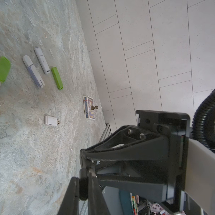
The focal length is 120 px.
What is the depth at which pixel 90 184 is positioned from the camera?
3.08 inches

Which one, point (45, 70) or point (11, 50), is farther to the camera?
point (45, 70)

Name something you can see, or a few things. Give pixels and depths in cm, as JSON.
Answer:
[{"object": "small black cover", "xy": [83, 186], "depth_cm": 8.1}]

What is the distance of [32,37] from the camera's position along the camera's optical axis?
24.8 cm

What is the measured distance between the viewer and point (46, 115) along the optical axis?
0.801 ft

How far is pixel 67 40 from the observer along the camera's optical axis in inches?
16.11

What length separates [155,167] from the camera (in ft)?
0.465

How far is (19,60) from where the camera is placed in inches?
8.09

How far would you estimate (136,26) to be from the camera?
23.54 inches

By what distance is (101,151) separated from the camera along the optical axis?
0.131 m

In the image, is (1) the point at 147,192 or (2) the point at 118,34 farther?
(2) the point at 118,34

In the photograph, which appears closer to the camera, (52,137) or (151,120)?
(151,120)

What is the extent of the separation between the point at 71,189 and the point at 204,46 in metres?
0.725

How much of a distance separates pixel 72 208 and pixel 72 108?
326 mm

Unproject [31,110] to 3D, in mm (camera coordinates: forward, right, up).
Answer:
(212, -150, -4)

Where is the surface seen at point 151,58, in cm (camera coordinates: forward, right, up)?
(62.6, 20.0, 21.7)

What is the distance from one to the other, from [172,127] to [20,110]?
0.742ft

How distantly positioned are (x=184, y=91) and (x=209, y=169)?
24.08 inches
